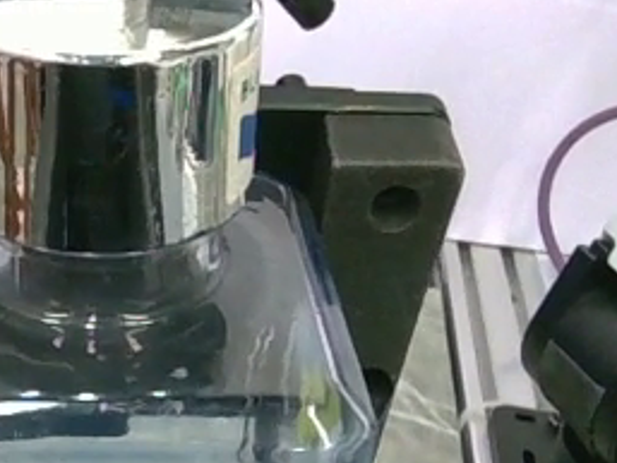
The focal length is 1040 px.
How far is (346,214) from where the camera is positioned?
0.161 metres

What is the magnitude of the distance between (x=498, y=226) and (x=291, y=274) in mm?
631

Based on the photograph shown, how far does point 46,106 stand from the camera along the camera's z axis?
9.9 centimetres

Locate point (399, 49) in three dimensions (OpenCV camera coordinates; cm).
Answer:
(5.3, -11.1, 67.5)

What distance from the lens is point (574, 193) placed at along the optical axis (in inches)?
28.51

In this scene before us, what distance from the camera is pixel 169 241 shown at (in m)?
0.108

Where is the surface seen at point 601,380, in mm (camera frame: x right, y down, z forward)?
(110, 58, 408)

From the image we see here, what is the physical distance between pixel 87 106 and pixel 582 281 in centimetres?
35.4

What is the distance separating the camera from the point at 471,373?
0.610 metres

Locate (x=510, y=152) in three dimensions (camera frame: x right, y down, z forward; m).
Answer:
(0.128, -0.049, 0.712)

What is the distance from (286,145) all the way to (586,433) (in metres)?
0.289

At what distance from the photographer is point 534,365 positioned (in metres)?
0.443

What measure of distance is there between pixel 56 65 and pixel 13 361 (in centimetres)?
2.9

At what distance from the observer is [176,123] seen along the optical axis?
0.102 meters

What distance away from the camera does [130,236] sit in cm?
10.6

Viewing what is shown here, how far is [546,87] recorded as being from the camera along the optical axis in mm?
689

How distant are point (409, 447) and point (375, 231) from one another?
0.398 meters

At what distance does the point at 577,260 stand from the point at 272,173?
0.292 meters
